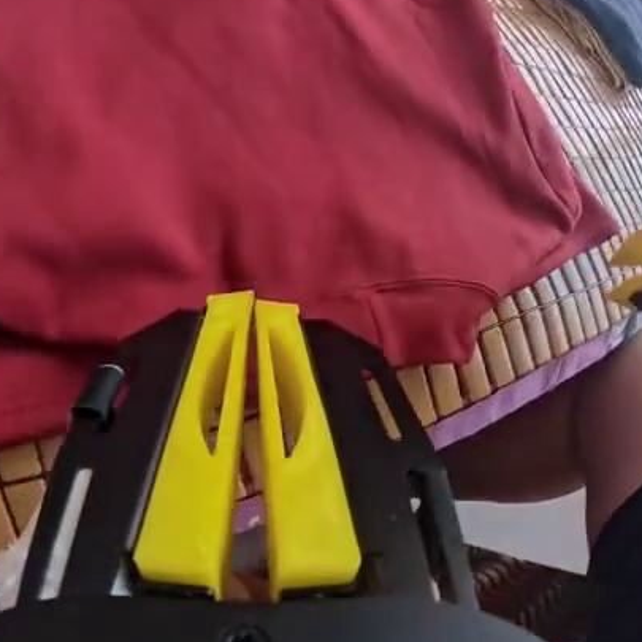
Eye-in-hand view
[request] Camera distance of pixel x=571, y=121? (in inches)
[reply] The distance from the camera to pixel x=571, y=121 is 22.4 inches.
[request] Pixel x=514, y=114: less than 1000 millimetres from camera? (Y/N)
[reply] Y.
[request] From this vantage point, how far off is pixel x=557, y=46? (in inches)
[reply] The camera is separated from pixel x=557, y=46 by 25.1 inches.
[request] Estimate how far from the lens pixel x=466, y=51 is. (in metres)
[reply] Seen from the camera, pixel x=466, y=51 lies at a depth of 0.429 metres.
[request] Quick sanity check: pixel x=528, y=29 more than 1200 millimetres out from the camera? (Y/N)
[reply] N.
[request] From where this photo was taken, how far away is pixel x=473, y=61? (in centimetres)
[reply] Looking through the camera, pixel x=473, y=61 is about 42.9 centimetres away.
